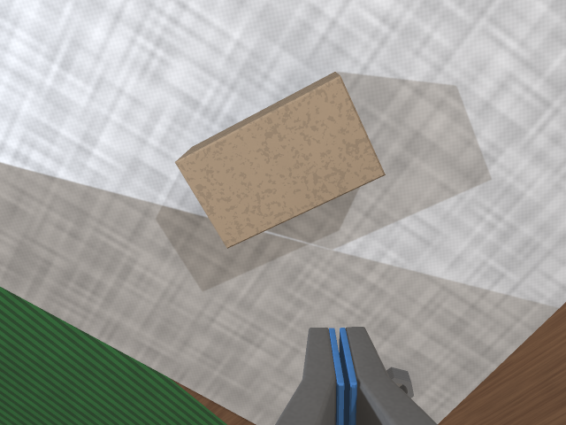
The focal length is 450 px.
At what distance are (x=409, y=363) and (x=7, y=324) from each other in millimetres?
1330

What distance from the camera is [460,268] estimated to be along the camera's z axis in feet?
0.850

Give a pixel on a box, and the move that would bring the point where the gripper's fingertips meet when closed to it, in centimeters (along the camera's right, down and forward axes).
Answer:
(281, 161), offset (-1.3, -5.8, 10.0)

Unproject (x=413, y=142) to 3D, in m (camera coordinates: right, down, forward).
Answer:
(0.069, -0.037, 0.235)

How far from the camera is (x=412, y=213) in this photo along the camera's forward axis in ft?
0.816

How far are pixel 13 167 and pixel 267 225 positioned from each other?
0.493ft

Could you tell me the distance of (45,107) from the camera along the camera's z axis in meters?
0.237

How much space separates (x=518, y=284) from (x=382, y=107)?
13.3 centimetres

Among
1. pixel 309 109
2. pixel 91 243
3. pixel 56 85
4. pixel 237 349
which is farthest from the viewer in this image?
pixel 237 349

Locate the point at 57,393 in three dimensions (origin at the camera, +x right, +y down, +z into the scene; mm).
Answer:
(-680, 547, 1349)

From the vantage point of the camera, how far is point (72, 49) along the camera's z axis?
0.742 ft

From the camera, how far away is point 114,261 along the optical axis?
26.7 centimetres

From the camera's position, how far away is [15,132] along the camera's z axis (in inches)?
9.55

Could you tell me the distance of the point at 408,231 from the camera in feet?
0.828

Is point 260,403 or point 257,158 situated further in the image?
point 260,403

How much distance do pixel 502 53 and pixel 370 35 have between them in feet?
0.215

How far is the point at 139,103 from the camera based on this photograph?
23.4cm

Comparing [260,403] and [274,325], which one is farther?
[260,403]
